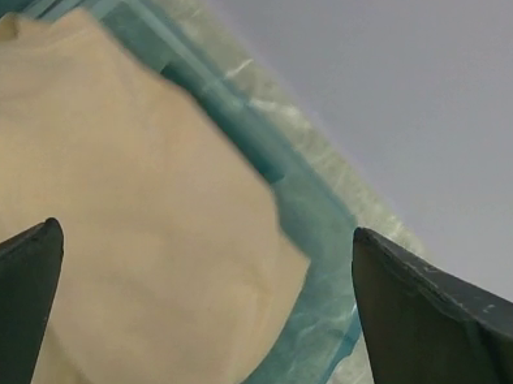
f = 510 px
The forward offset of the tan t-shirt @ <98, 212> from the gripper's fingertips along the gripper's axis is 0.079 m.
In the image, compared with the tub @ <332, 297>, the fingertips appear higher.
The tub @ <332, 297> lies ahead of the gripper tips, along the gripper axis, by 0.118 m.
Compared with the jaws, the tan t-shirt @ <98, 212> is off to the left.
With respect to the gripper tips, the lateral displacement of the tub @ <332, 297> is 0.096 m to the right.
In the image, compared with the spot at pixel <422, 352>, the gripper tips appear higher.
